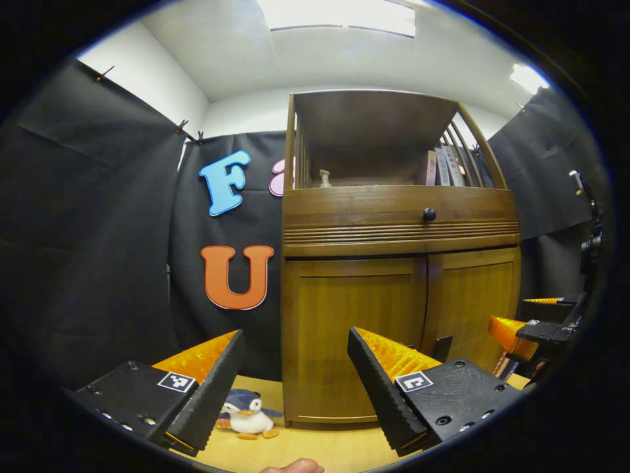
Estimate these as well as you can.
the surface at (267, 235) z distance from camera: 77.2 centimeters
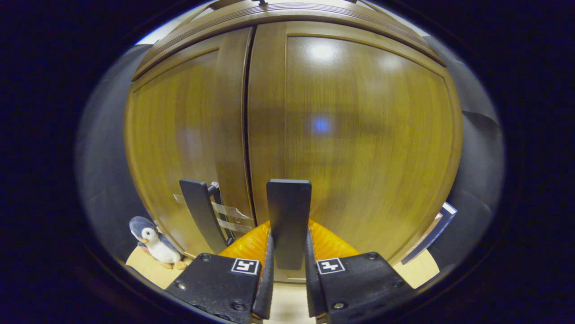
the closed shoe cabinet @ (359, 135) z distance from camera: 10.8 centimeters
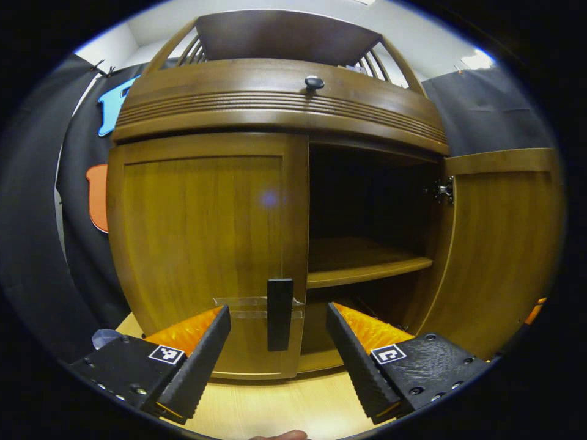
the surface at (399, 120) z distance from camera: 22.3 centimeters
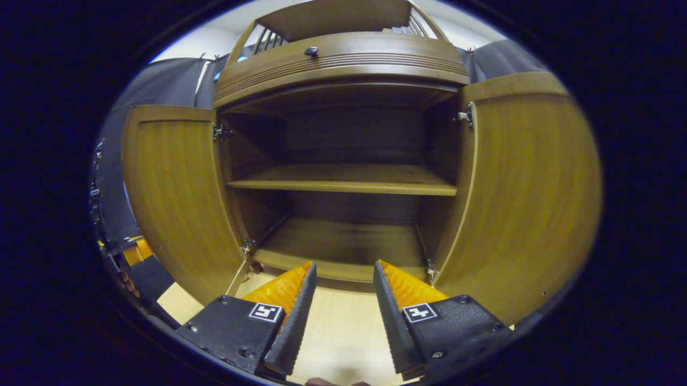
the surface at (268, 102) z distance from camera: 30.7 centimeters
